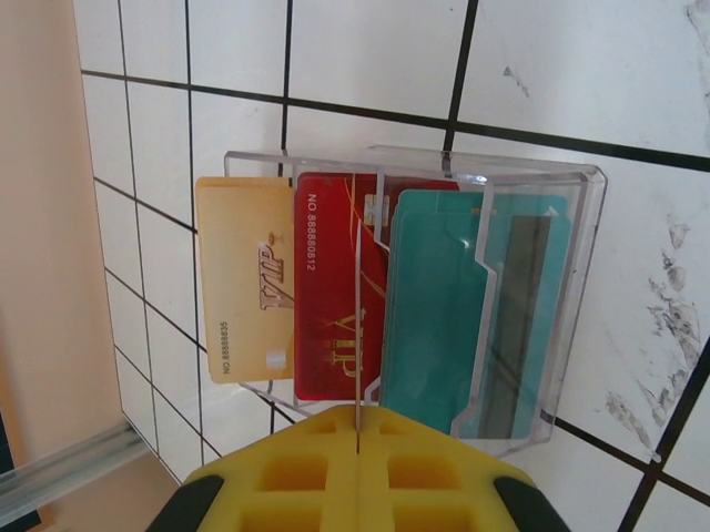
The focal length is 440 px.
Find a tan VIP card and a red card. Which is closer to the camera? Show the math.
Tan VIP card: pixel (245, 213), depth ≈ 16.9 cm
Red card: pixel (334, 202), depth ≈ 14.9 cm
Depths: 14.9 < 16.9
Closer to the camera: red card
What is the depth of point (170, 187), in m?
0.34
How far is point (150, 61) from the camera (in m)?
0.31
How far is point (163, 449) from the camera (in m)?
0.48
